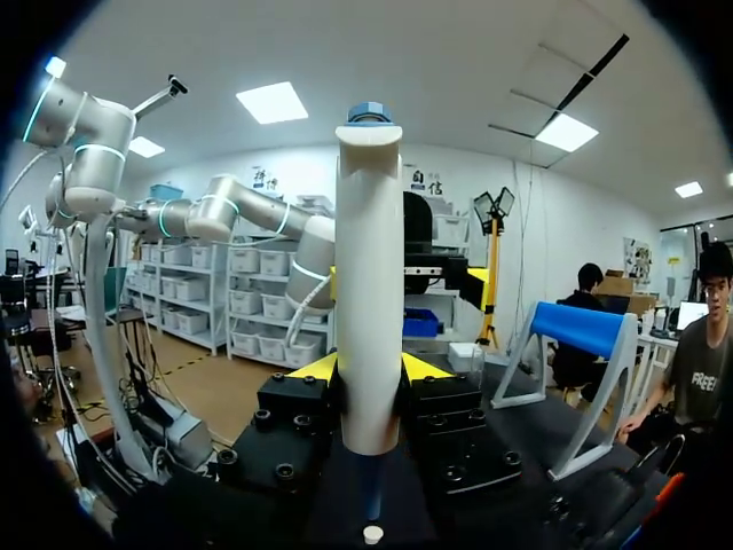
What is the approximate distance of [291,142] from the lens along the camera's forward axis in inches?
105.57

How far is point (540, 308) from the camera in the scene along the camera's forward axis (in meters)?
0.44

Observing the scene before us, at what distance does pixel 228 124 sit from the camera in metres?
2.10

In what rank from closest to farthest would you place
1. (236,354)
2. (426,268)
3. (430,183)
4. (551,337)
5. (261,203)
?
1. (426,268)
2. (551,337)
3. (261,203)
4. (236,354)
5. (430,183)

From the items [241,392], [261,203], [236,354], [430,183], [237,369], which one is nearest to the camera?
[261,203]

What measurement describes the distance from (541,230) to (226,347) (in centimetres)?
415.8

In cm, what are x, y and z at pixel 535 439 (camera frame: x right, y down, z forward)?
(32.3, 33.6, 30.0)

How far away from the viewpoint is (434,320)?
2.12 meters

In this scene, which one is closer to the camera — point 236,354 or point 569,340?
point 569,340

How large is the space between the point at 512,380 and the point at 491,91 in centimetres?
211.5

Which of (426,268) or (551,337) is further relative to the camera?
(551,337)

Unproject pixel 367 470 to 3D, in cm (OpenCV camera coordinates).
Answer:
(-0.7, 31.6, 28.0)

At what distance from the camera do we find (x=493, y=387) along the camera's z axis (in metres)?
0.57

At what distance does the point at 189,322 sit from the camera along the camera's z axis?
224.9 cm

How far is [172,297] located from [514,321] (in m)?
4.21

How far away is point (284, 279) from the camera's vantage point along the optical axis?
2150 mm

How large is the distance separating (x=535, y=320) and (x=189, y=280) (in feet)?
10.81

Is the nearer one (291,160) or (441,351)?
(441,351)

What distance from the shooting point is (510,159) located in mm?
2525

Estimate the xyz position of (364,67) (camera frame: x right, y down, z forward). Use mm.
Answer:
(-51, -1576, 1410)

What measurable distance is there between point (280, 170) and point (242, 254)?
1296mm

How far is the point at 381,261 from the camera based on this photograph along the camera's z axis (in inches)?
3.19

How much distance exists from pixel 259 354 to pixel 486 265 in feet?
8.53
